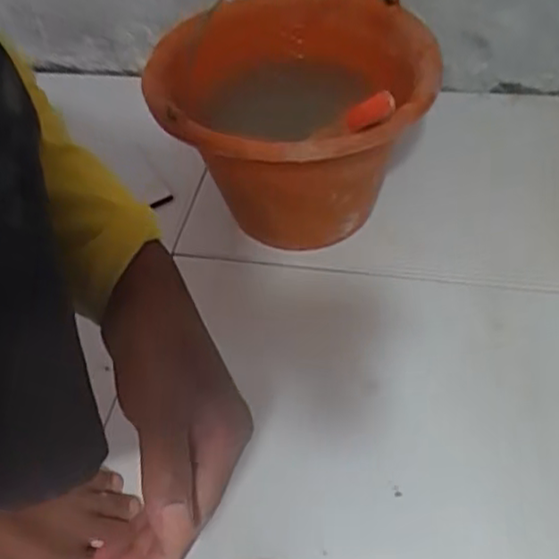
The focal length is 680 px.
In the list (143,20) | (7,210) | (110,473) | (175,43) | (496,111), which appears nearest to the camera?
(7,210)

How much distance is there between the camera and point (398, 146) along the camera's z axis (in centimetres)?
70.4

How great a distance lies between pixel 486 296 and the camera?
635mm

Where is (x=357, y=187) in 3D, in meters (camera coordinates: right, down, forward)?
(0.070, -0.081, 0.613)

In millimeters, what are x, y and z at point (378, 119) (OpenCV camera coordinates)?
(76, -122, 533)

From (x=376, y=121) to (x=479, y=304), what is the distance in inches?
8.03

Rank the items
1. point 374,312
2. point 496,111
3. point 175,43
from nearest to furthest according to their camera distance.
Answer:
point 374,312 < point 175,43 < point 496,111

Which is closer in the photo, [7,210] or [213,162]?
[7,210]

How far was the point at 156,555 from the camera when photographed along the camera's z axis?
326 millimetres

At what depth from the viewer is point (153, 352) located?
33.0cm

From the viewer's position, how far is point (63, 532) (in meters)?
0.49

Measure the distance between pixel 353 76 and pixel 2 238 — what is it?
0.55 meters

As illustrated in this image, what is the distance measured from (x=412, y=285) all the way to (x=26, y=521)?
1.293 feet

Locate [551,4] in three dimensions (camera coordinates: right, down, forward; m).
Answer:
(0.287, -0.287, 0.738)

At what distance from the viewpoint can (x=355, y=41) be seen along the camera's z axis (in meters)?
0.71

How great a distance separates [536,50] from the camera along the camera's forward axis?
2.697 ft

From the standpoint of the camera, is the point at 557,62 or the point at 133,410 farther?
the point at 557,62

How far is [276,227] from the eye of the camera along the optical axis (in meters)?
0.67

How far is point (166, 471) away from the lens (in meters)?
0.31

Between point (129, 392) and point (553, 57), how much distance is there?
28.12 inches

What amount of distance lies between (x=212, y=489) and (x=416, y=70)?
459 mm

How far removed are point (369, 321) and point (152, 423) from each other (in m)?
0.34
